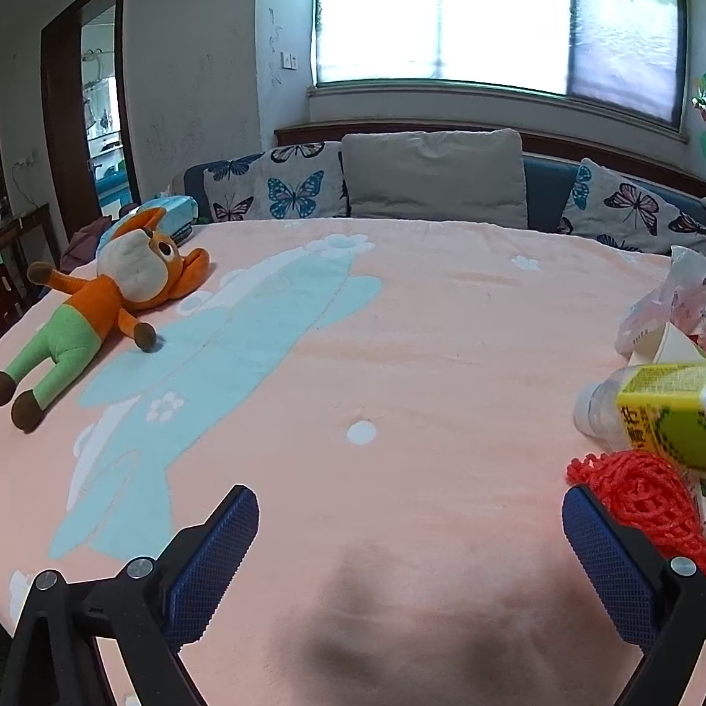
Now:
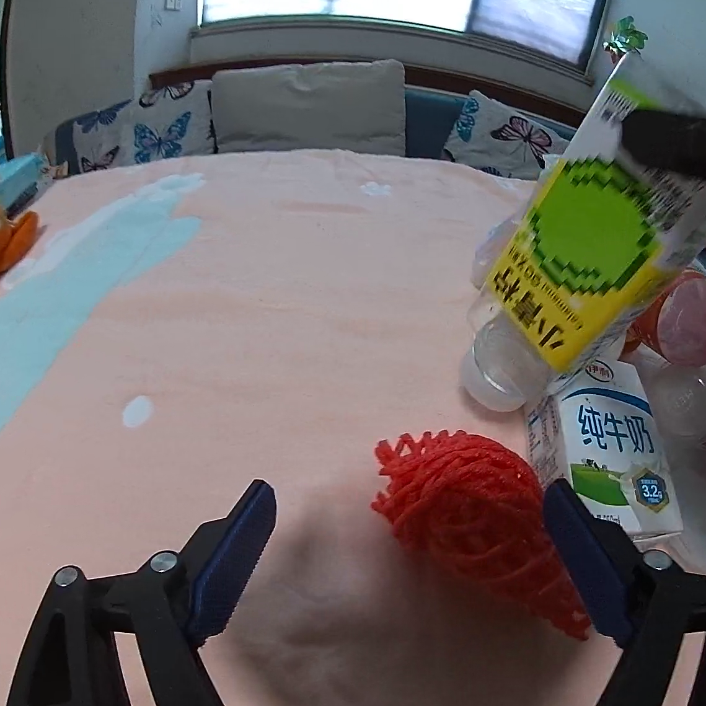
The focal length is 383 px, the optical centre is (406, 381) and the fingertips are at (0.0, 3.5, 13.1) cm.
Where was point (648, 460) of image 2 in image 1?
out of view
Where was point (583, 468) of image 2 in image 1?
out of view
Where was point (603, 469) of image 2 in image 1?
out of view
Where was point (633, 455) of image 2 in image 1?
out of view
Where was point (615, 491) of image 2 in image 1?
out of view
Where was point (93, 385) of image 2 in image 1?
[311, 409]
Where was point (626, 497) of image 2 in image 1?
out of view
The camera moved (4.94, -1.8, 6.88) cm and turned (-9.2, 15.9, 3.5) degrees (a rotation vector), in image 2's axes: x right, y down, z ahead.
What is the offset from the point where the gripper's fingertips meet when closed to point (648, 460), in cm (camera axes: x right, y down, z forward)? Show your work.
In image 1: out of view, so can't triangulate
Depth ≈ 15.5 cm
Right of the camera ≈ 11.6 cm
Down from the camera ≈ 3.8 cm
Offset = (right, down, depth) - fingertips = (11.6, 3.8, 15.5) - (0.0, 3.5, 13.1) = (11.6, 0.3, 2.4) cm
Would the fingertips close on that exact spot? no
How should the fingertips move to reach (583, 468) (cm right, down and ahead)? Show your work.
In image 1: out of view, so can't triangulate
Depth ≈ 14.7 cm
Right of the camera ≈ 7.5 cm
Down from the camera ≈ 3.7 cm
Offset = (right, down, depth) - fingertips = (7.5, 3.7, 14.7) - (0.0, 3.5, 13.1) = (7.5, 0.2, 1.6) cm
Would the fingertips close on that exact spot? no
